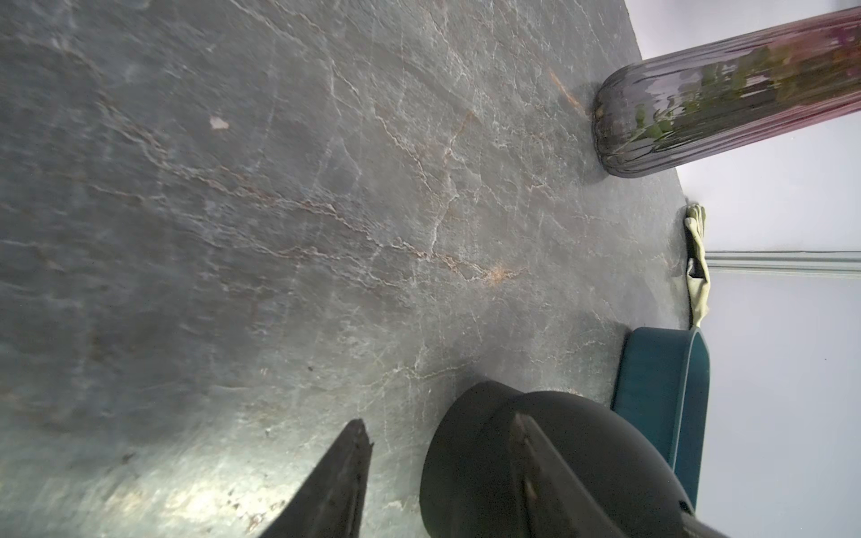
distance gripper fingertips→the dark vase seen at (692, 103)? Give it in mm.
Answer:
roughly 324 mm
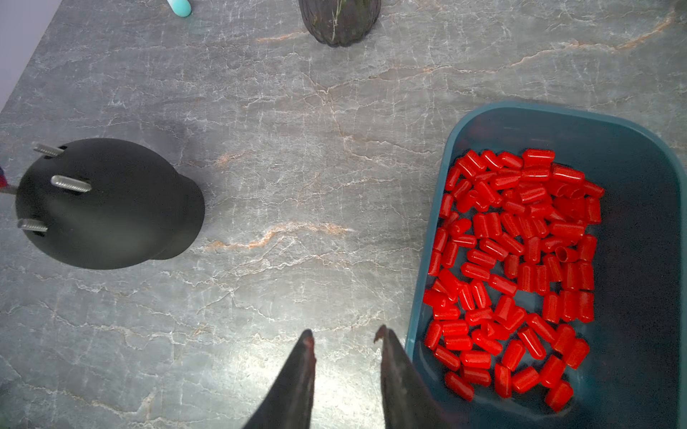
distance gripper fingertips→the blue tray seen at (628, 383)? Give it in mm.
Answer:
roughly 227 mm
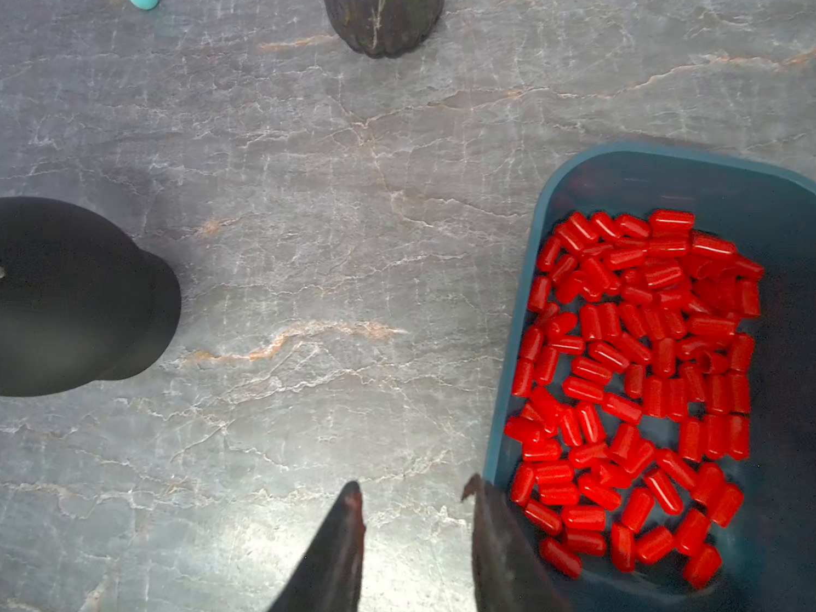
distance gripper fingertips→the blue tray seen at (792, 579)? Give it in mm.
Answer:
roughly 224 mm
